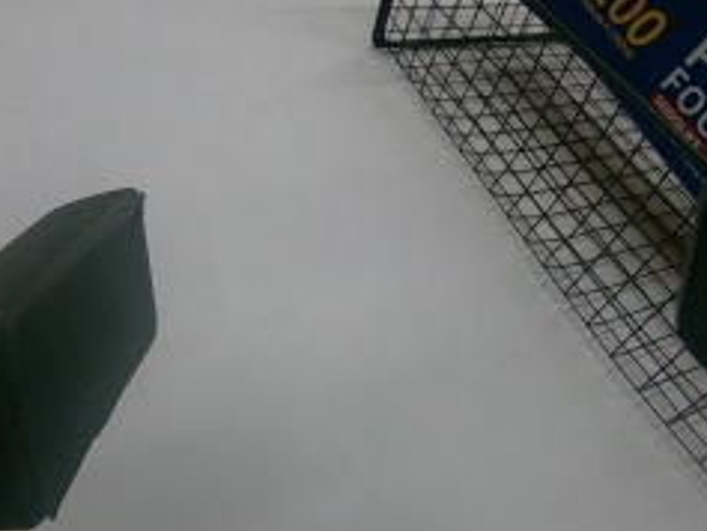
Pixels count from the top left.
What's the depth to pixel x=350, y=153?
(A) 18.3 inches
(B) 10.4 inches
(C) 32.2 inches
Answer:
B
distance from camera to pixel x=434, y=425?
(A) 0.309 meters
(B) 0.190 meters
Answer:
B
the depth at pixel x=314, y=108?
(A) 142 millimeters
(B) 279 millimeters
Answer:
B
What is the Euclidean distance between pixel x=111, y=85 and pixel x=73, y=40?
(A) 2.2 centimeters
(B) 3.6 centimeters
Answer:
B
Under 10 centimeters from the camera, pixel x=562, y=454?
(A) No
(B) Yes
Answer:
A
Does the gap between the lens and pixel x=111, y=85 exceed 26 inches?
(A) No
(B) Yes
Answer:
A
